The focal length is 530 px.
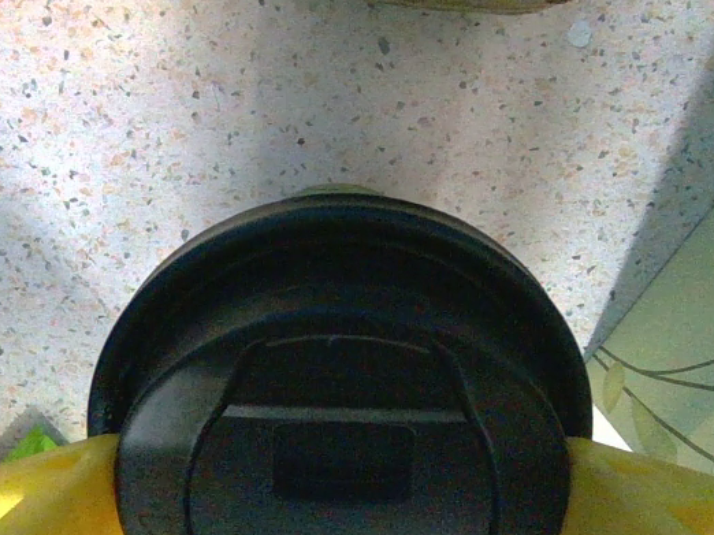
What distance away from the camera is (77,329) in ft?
0.659

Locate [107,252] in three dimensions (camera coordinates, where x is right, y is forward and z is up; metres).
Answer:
(-0.092, 0.192, 0.006)

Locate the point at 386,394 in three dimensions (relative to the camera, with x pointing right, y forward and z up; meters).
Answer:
(0.004, 0.075, -0.018)

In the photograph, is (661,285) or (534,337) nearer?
(534,337)

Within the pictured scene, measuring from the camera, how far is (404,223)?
0.086 meters

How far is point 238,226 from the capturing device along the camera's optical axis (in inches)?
3.33

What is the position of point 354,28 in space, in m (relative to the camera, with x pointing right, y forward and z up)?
(-0.001, 0.172, 0.077)

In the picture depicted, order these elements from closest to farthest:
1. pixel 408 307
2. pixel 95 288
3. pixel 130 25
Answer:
1. pixel 408 307
2. pixel 130 25
3. pixel 95 288

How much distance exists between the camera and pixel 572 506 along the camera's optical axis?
8.3 centimetres

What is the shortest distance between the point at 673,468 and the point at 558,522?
0.063ft

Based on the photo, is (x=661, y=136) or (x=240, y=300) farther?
(x=661, y=136)

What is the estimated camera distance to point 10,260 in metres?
0.191

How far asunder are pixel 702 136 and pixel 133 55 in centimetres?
19.5

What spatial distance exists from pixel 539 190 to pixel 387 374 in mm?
138

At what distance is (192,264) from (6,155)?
14.0 cm

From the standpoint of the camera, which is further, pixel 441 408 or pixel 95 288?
pixel 95 288

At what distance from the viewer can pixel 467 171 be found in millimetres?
188

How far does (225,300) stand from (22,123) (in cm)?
14.7

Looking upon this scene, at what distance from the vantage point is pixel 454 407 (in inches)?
3.00

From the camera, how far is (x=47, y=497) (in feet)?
0.217

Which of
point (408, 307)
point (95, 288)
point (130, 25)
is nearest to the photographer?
point (408, 307)

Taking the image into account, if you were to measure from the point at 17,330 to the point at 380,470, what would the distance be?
0.598 feet

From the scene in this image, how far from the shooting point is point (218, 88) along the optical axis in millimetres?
176
